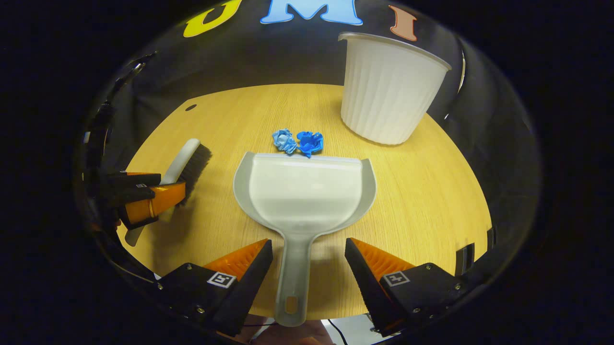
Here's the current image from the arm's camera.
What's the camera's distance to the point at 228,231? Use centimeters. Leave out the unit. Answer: 18.7
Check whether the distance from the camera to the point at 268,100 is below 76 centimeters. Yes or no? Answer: Yes.
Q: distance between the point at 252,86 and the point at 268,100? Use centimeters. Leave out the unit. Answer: 19.6
